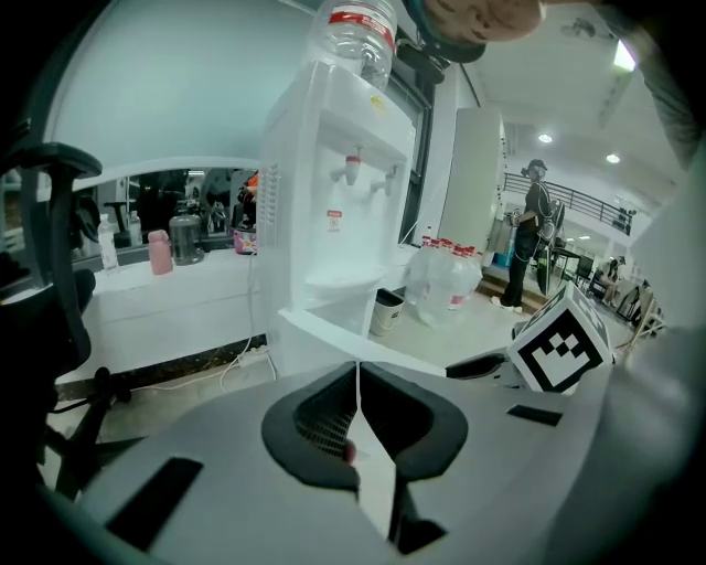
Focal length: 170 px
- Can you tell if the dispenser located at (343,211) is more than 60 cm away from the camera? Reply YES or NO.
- NO.
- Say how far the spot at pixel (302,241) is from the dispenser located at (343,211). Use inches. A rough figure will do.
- Close to 5 in.
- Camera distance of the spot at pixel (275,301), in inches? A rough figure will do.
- It's 14 in away.
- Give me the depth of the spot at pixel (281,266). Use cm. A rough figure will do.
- It's 29 cm away.
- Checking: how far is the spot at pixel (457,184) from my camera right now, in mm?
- Approximately 1218 mm.
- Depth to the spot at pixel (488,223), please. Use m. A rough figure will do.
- Looks like 1.12 m.
